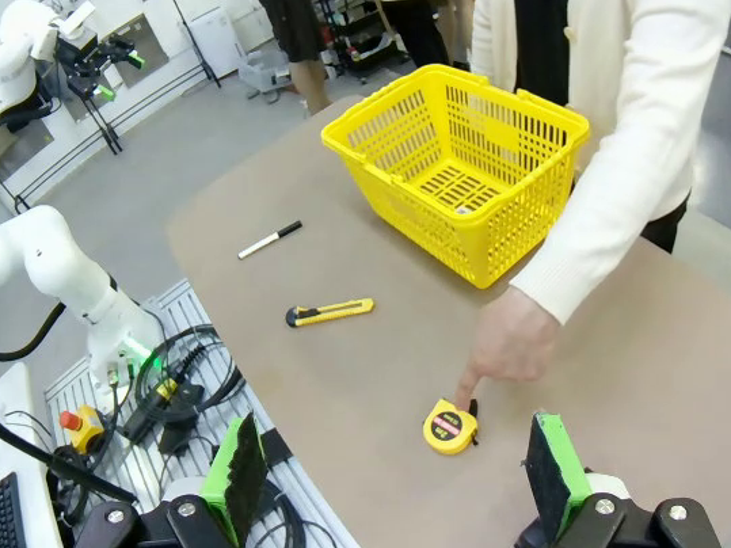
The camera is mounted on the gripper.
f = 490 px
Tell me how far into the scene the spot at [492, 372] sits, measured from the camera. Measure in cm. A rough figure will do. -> 49 cm from the camera.
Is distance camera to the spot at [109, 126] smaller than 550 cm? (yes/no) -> Yes
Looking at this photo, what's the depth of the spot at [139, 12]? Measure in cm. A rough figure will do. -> The camera is 348 cm from the spot at [139, 12].
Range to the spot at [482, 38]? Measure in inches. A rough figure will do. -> Estimated at 32 in.
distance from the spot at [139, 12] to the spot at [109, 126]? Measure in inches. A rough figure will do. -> Around 40 in.
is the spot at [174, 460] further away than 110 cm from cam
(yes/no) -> No
